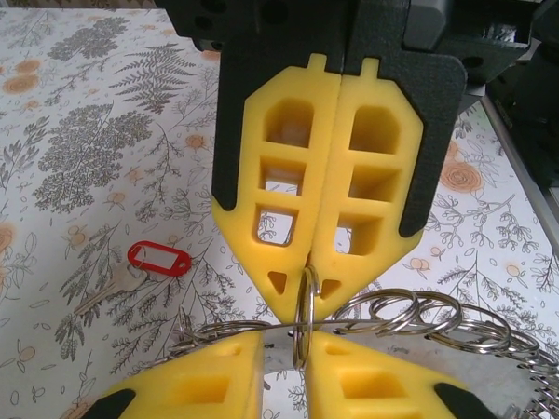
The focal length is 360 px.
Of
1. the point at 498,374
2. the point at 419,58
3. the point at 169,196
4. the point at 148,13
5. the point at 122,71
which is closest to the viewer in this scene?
the point at 419,58

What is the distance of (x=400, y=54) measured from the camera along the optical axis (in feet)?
0.246

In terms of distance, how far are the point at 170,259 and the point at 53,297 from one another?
0.084m

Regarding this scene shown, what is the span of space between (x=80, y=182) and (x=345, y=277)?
312 mm

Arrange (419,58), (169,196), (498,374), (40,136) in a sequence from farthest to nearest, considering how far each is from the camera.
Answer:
(40,136) > (169,196) > (498,374) > (419,58)

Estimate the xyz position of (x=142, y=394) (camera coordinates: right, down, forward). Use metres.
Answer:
(-0.024, 0.032, 0.063)

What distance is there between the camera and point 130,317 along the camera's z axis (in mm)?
244

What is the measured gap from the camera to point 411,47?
75 millimetres

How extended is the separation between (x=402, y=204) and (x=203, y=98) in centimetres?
36.5

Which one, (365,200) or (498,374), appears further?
(498,374)

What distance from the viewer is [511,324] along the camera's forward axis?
0.238 metres

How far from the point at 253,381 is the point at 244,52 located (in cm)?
6.8

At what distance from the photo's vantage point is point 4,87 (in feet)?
1.402

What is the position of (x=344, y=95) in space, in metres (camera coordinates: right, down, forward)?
(0.014, -0.024, 0.078)

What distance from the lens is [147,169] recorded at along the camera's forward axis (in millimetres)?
335

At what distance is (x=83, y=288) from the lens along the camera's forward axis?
0.846ft

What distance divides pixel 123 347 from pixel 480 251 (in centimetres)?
26.3

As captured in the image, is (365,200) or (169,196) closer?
(365,200)

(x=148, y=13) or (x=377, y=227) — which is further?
(x=148, y=13)

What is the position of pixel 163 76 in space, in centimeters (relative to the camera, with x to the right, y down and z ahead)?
(-14.0, -16.0, 43.7)

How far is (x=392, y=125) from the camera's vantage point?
80 mm

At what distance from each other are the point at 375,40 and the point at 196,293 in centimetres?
21.8

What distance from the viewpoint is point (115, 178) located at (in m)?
0.328
